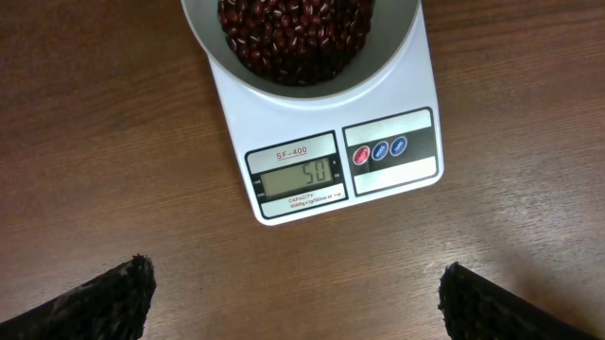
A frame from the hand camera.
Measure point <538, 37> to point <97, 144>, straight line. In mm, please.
Close to 359 mm.
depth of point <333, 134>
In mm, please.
It's about 224 mm away.
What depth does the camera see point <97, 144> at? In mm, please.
Depth: 237 mm.
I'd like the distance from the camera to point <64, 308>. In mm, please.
Around 65 mm.
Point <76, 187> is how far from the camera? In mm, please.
About 241 mm from the camera.
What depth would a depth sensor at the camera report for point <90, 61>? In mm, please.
Estimated at 228 mm.
